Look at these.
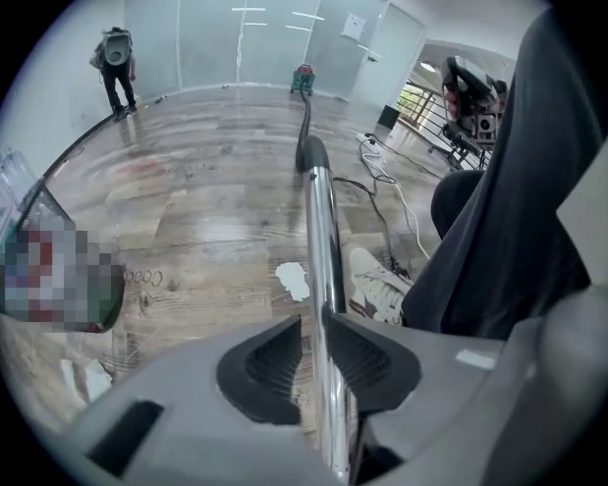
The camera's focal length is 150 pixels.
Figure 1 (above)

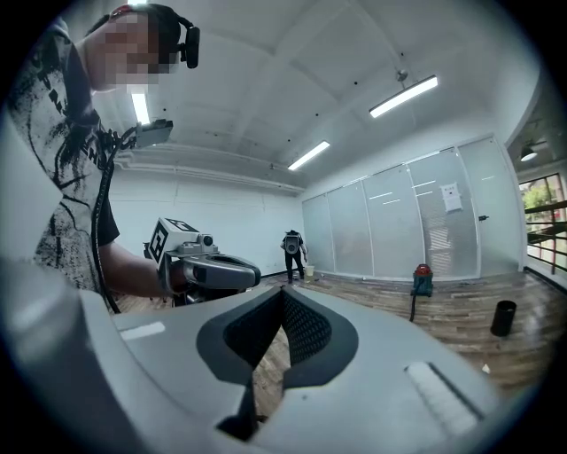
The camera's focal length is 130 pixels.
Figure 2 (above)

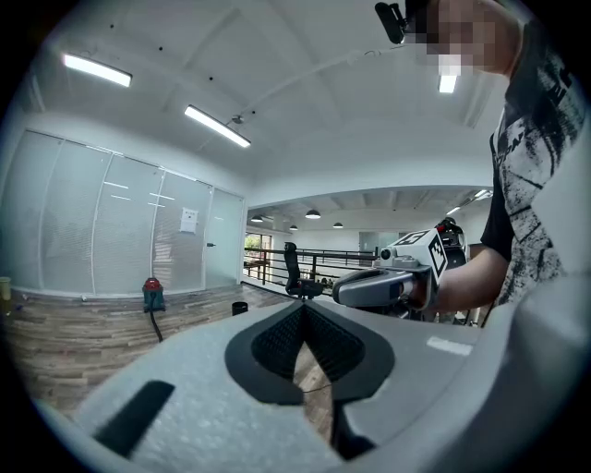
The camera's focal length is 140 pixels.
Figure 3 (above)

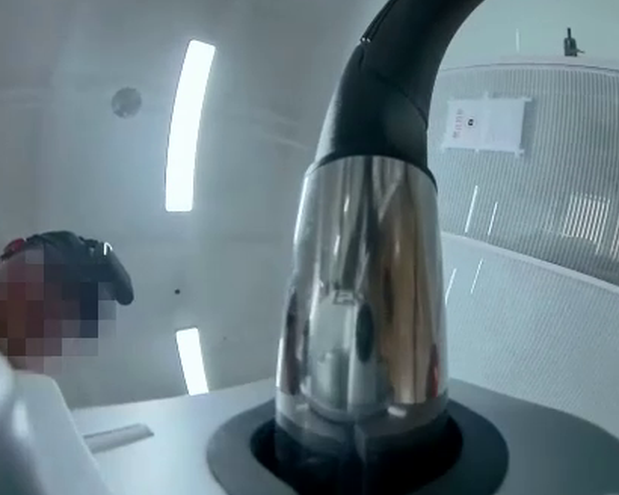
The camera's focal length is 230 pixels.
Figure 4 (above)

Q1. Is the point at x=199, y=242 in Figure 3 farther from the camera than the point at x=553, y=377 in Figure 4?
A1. Yes

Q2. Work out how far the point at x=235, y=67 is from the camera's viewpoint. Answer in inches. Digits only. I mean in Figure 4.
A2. 81.6

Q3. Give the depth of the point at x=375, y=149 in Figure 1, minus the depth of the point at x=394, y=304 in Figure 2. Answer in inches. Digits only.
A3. -26.0

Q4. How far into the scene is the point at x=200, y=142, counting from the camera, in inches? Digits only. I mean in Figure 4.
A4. 85.8

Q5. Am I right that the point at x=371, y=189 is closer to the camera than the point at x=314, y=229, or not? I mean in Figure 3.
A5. Yes

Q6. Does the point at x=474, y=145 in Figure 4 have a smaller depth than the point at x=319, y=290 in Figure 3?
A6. Yes

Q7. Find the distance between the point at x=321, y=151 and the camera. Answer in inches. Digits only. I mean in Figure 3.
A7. 108.9

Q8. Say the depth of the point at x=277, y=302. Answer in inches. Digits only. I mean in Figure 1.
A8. 10.8

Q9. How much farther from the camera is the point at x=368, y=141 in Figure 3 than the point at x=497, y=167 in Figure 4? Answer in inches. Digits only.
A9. 52.8

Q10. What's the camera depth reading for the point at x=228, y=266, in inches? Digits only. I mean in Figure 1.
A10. 11.5

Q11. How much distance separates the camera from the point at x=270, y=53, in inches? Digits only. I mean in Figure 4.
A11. 85.3

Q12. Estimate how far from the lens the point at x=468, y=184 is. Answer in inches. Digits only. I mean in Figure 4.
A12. 42.1

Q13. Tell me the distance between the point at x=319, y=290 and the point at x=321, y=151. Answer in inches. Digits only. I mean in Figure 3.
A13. 109.7

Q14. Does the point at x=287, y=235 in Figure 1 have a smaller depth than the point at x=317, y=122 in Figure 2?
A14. Yes

